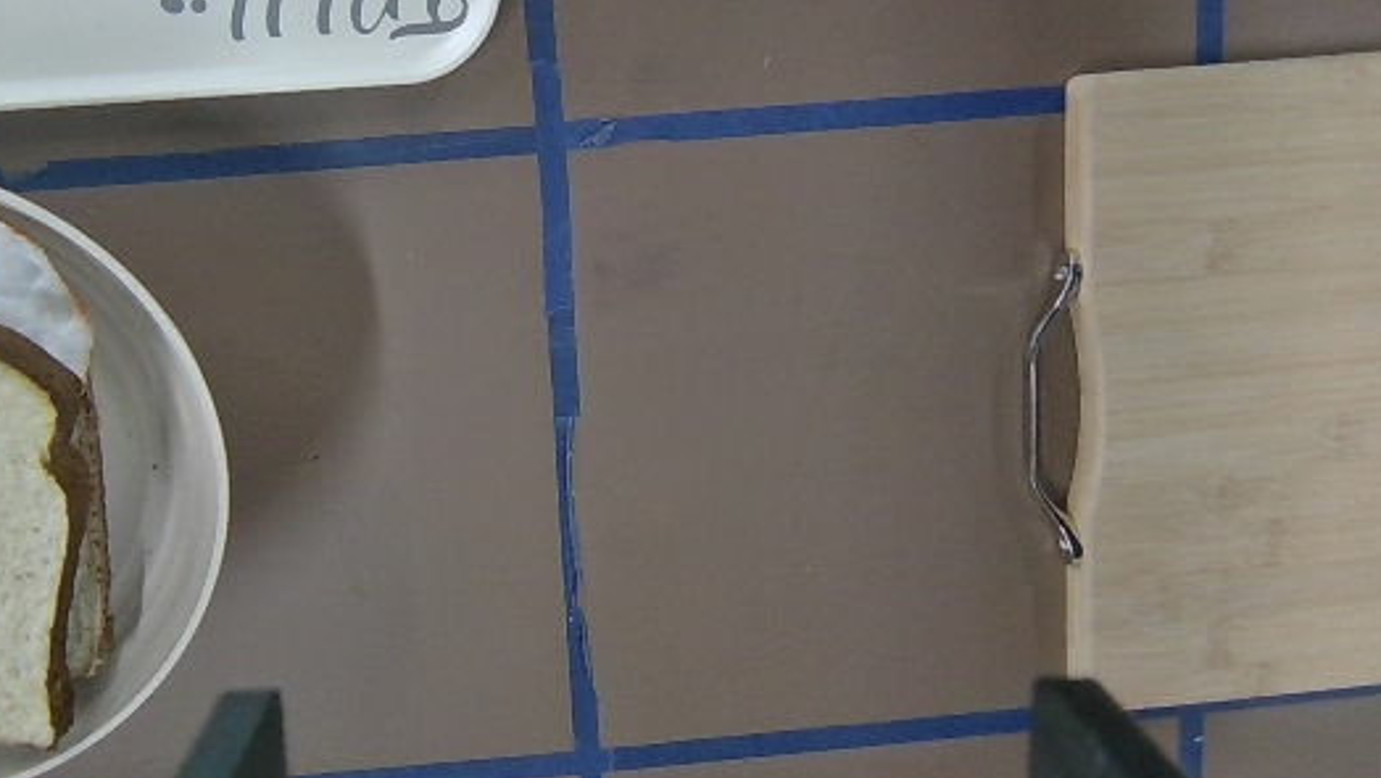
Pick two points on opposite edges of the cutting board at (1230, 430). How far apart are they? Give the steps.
True size: about 23.7 cm
Opposite edges: (1230, 64), (1230, 697)
Apparent size = 697 - 64 = 633 px
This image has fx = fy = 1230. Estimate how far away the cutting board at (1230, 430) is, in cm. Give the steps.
Distance from the camera = focal length * true size / apparent size = 1230 * 23.7 / 633 = 46.1 cm
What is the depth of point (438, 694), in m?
0.462
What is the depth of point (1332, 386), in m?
0.444
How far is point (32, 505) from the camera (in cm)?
36.1
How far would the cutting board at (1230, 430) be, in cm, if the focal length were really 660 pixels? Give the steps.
Distance from the camera = focal length * true size / apparent size = 660 * 23.7 / 633 = 24.7 cm
